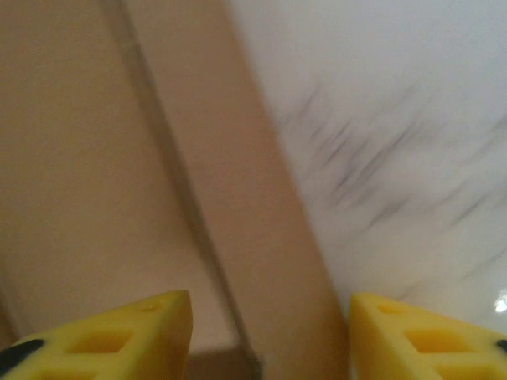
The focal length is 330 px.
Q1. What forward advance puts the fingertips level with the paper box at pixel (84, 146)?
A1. 4.4 cm

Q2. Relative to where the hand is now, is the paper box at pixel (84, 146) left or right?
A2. left

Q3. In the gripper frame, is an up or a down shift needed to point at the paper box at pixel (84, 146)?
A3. up

